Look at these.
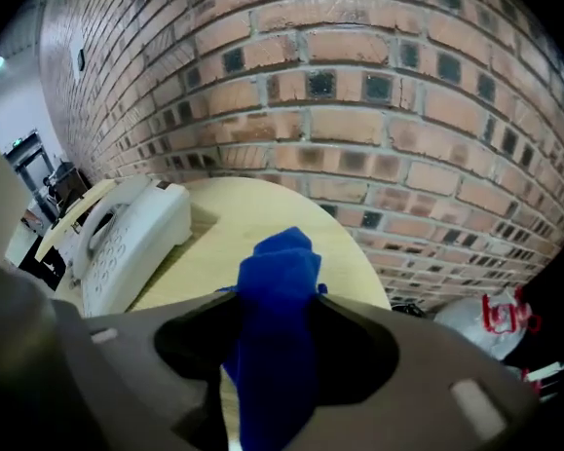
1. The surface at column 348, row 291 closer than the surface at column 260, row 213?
yes
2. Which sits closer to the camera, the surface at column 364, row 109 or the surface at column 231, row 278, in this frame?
the surface at column 231, row 278
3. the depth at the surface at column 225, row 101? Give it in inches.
8.3 inches
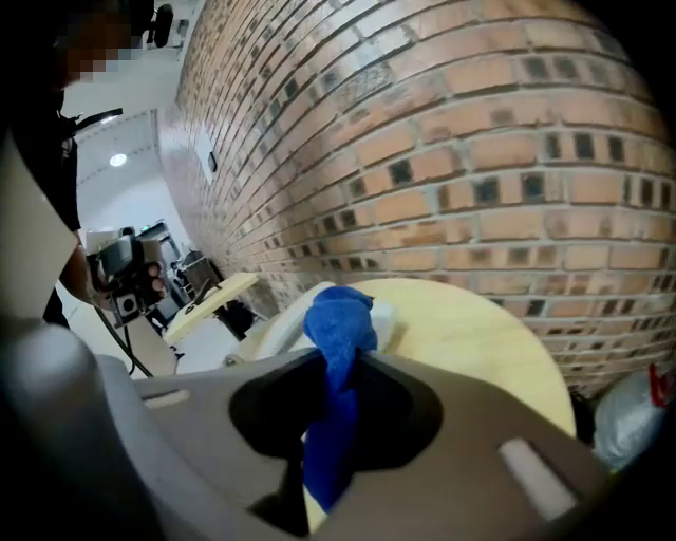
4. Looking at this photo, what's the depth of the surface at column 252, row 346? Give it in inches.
13.1 inches
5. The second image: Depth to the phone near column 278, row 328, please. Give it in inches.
9.1 inches
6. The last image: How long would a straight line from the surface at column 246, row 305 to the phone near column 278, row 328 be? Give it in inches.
88.5 inches
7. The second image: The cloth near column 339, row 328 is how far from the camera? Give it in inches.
3.9 inches
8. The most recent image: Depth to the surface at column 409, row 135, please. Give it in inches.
8.3 inches
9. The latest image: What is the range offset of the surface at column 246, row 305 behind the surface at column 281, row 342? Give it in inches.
72.6 inches
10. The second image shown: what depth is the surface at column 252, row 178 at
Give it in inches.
20.3 inches
